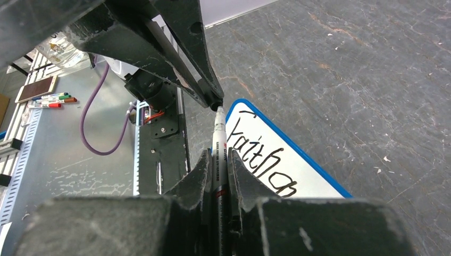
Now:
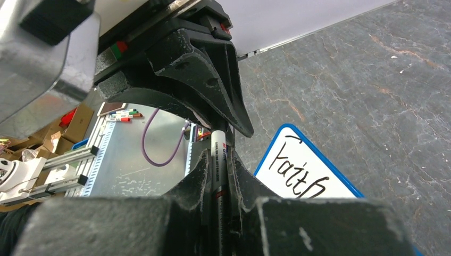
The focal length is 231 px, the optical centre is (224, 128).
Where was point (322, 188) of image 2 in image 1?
[277, 159]
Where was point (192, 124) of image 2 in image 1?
[138, 106]
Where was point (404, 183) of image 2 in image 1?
[342, 148]
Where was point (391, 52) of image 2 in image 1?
[327, 29]
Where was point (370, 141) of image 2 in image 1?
[313, 113]
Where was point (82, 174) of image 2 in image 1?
[2, 173]
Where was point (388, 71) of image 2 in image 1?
[326, 48]
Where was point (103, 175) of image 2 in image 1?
[33, 172]
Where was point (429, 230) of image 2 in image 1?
[361, 185]
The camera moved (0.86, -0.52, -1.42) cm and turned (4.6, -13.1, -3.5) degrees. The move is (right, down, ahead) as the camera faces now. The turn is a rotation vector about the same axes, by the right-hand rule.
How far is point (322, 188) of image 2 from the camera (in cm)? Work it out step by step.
Same point in image 1: (277, 159)
Lens distortion: small
With the camera's turn undone = (277, 159) rotated by (-4.6, 13.1, 3.5) degrees = (335, 187)
Disparity in x = 335 - 322 = 13 px
Pixels from centre = 335 - 224 = 111 px
Depth = (focal length · move right - pixels from centre · move ahead) / disparity = (231 · 0.86 - 111 · (-1.42)) / 13 = (198.66 - (-157.62)) / 13 = 356.28 / 13 = 27.4 cm
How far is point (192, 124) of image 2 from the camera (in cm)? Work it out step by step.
Same point in image 1: (138, 106)
Lens distortion: small
With the camera's turn undone = (138, 106) rotated by (-4.6, 13.1, 3.5) degrees = (195, 122)
Disparity in x = 195 - 192 = 3 px, too small to triangulate
Depth ≈ 65.9 cm
